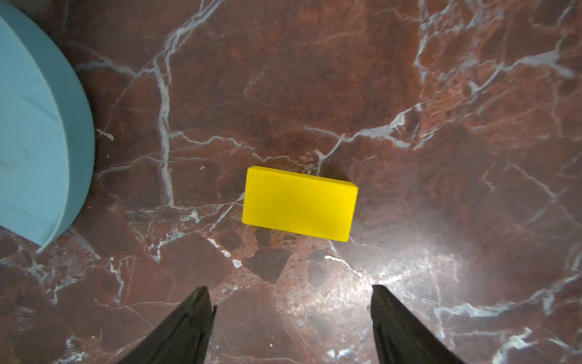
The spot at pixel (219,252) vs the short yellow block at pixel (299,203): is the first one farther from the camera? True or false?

true

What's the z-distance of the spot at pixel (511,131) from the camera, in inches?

4.5 in

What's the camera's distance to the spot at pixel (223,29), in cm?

11.4 cm

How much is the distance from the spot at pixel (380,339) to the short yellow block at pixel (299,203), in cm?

6.6 cm

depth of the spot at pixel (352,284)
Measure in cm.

13.3 cm

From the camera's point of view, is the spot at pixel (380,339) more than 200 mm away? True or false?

false

